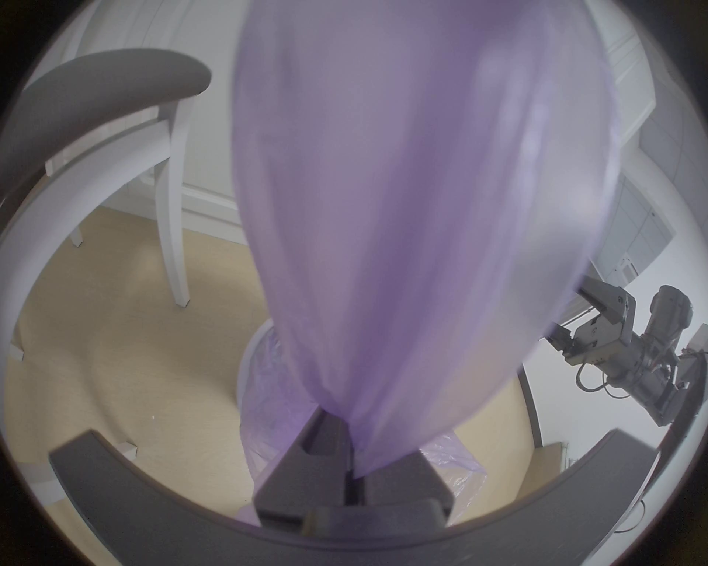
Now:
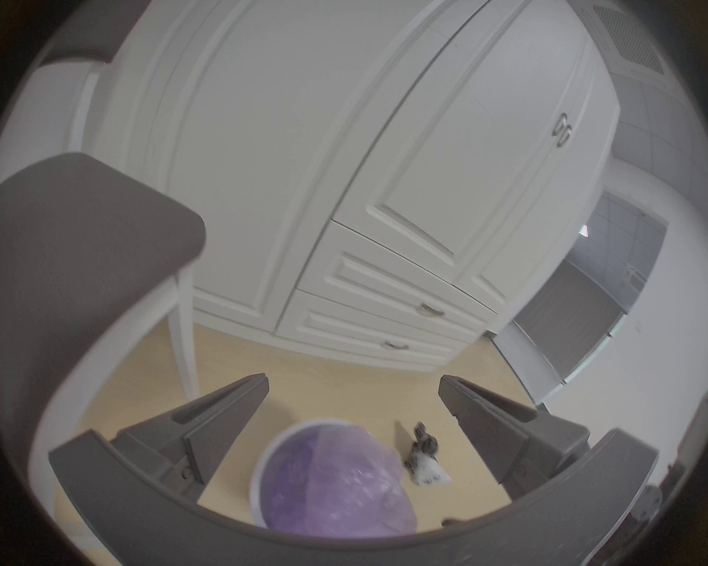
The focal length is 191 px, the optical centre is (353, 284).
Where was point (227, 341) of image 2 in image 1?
[219, 244]
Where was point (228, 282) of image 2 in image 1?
[221, 173]
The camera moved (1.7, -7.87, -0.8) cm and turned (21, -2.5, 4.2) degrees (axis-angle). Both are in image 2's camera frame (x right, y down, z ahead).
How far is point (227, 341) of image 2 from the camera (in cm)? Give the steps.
In image 1: (219, 244)
Lens distortion: too large to triangulate
Depth ≈ 49.3 cm
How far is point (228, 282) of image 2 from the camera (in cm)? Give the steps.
In image 1: (221, 173)
Lens distortion: too large to triangulate
Depth ≈ 39.9 cm
